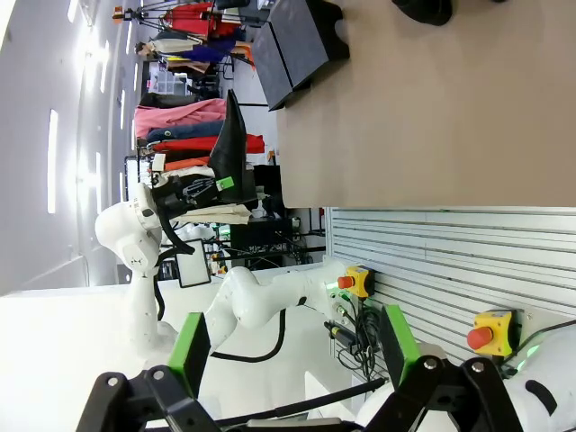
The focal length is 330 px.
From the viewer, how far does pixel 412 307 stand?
2.611 ft

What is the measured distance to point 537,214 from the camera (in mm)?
452

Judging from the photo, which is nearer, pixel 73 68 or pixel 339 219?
pixel 339 219

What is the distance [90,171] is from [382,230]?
447.5 cm

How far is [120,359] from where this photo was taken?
52.61 inches

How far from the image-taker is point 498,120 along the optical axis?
38.5cm

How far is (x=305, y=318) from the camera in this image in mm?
2127

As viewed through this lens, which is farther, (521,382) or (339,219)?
(339,219)

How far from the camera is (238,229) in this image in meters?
3.226

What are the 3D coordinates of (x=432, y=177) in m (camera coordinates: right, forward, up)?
(0.247, 0.528, 0.076)

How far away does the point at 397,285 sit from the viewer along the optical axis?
2.789 ft

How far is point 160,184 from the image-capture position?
2.266ft

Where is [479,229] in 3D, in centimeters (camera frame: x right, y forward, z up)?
(38.1, 58.4, -1.4)

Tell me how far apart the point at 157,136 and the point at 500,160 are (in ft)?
6.750

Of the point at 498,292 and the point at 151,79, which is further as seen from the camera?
the point at 151,79

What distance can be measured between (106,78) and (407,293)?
568.9 centimetres

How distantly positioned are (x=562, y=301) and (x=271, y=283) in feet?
2.602

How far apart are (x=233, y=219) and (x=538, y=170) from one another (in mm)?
2004

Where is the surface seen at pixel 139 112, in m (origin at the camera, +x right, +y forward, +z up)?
(-1.035, 2.016, 0.750)

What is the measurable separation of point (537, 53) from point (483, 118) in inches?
5.37

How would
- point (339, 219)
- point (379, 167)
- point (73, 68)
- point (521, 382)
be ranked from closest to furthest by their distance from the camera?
point (521, 382) → point (379, 167) → point (339, 219) → point (73, 68)

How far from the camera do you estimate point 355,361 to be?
1.046m

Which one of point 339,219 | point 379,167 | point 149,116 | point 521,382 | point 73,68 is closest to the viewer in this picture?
point 521,382
